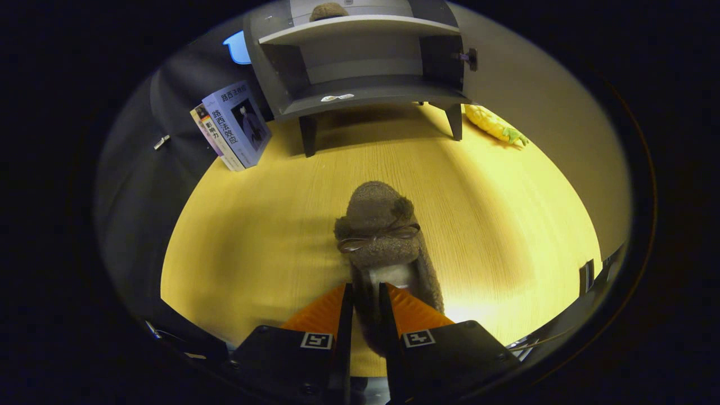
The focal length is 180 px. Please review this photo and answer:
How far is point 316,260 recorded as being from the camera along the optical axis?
0.752ft

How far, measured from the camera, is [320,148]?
0.374 m

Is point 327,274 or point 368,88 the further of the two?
point 368,88

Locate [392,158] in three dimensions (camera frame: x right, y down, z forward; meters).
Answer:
(0.051, -0.107, 0.321)

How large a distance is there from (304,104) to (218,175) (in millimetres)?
353

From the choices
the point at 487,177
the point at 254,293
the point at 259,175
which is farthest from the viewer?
the point at 259,175

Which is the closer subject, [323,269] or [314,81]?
[323,269]

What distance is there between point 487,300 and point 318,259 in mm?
231

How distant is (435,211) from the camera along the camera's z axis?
0.816 feet

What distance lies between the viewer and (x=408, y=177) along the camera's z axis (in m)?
0.291

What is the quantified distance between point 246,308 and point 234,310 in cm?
3.0

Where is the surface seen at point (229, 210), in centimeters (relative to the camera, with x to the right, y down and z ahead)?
(-28.0, 0.0, 30.8)

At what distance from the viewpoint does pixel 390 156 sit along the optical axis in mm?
327

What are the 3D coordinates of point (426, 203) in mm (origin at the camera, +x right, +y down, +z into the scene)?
(91, -10, 258)

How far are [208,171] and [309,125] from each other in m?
0.418

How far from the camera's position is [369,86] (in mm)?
298

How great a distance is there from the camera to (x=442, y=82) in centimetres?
30.5

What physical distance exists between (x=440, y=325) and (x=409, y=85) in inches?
16.63

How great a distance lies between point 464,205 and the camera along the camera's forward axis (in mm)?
247

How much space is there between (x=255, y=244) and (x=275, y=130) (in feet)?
1.407

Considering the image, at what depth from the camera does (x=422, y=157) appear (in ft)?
1.035

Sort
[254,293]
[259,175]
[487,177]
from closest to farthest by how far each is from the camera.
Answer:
[254,293] → [487,177] → [259,175]

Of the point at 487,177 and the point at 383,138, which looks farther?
the point at 383,138
